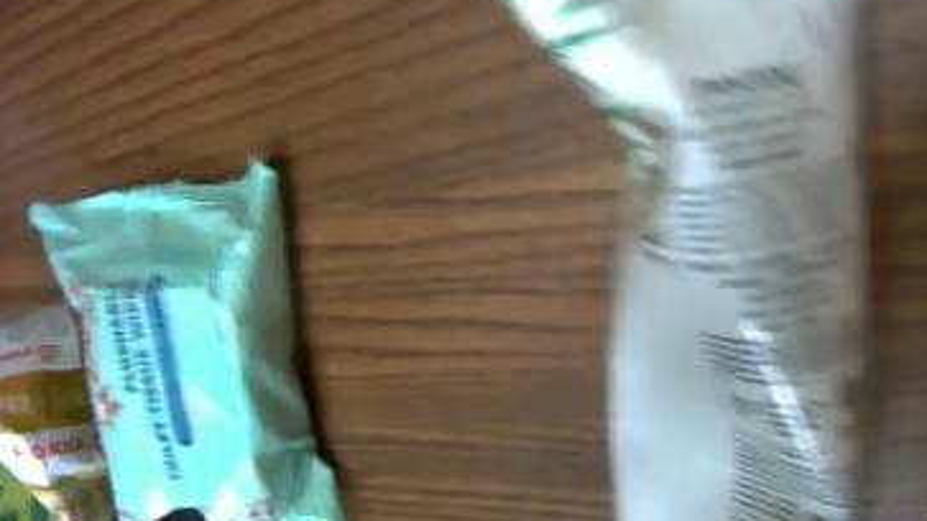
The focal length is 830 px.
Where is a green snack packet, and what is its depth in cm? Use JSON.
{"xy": [167, 249], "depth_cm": 22.9}
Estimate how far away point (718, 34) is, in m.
0.153
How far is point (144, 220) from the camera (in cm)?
23.7
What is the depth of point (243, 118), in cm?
23.9
